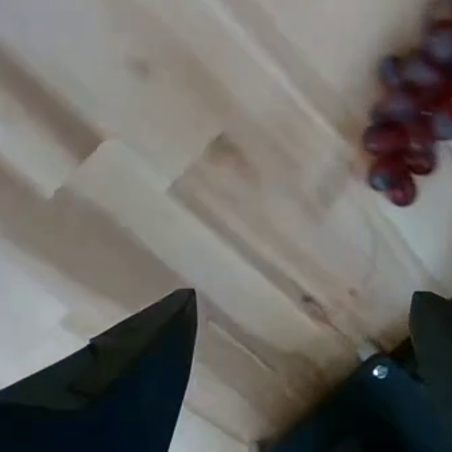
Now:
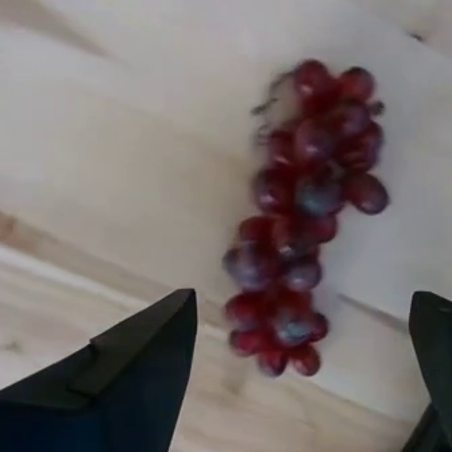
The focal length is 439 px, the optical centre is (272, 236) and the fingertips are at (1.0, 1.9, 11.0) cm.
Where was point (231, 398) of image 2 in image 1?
[319, 209]
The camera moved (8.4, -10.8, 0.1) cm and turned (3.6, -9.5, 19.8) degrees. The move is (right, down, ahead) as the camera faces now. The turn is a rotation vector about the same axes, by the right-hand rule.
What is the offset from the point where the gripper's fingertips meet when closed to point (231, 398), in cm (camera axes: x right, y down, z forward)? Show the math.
In image 1: (319, 209)
Lens distortion: small
Corrected for the turn = (319, 209) rotated by (-3.6, 9.5, -19.8) degrees = (385, 208)
Parallax in y = 208 - 398 = -190 px
Pixels from centre = 208 - 236 = -28 px
Depth = (focal length * move down - pixels from centre * move ahead) / parallax = (439 * (-10.8) - (-28) * 0.1) / (-190) = (-4741.2 - (-2.8)) / (-190) = -4738.4 / (-190) = 24.9 cm
Right of the camera = (x - centre x) * depth / focal length = (231 - 272) * 24.9 / 439 = -2.3 cm
Down from the camera = (y - centre y) * depth / focal length = (398 - 236) * 24.9 / 439 = 9.2 cm
From the fingertips = (right, down, depth) - fingertips = (-2.3, 9.2, 24.9) - (1.0, 1.9, 11.0) = (-3.3, 7.3, 13.9) cm
Would the fingertips close on that exact spot? no
